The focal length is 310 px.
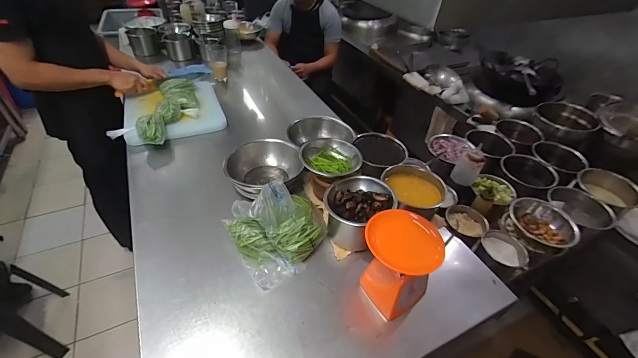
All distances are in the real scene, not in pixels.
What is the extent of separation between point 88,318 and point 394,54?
2.171m

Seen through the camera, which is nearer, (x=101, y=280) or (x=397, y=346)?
(x=397, y=346)

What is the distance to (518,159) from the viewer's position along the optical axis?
1110 mm

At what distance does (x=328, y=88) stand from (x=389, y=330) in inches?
80.33

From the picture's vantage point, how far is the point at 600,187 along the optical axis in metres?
1.023

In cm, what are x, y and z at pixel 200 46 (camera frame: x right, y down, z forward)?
(-60.0, -67.1, 156.5)

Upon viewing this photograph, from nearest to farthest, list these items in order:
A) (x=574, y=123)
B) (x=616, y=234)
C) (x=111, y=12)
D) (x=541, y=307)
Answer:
(x=616, y=234)
(x=574, y=123)
(x=541, y=307)
(x=111, y=12)

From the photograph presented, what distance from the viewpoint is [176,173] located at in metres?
0.933

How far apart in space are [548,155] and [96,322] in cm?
202.0

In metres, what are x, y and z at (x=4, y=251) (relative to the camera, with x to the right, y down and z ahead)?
(-1.697, 0.390, 1.668)

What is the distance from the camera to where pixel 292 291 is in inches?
27.65

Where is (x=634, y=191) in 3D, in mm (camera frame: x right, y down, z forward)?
(1006, 41, 986)

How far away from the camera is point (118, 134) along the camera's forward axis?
101.3cm

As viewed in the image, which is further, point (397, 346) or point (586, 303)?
point (586, 303)

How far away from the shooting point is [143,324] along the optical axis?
0.618 metres

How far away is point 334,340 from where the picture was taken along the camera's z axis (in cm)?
63.0

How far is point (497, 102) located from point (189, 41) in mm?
1623

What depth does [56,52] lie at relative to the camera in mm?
1035

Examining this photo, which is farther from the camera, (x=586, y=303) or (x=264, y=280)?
(x=586, y=303)

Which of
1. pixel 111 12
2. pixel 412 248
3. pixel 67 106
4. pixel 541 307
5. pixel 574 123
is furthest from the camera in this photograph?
pixel 111 12

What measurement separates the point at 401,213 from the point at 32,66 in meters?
1.198

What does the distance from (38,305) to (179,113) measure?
117.5 cm

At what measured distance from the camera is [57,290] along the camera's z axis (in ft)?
4.782
